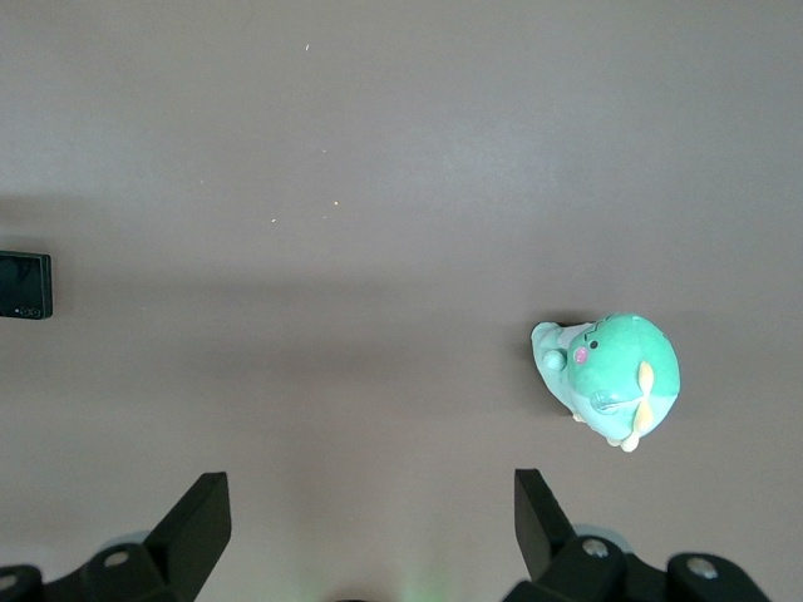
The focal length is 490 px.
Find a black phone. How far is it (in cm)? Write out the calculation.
Position in the image: (26, 282)
Edge pixels: (26, 253), (26, 317)
Apparent span = 317 - 253 = 64 px
True span ≈ 8.2 cm
Distance from the camera = focal length × true span / apparent span = 490 × 8.2 / 64 = 62.8 cm
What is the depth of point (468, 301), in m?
0.609
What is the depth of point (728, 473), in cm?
64.1
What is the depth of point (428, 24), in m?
0.551
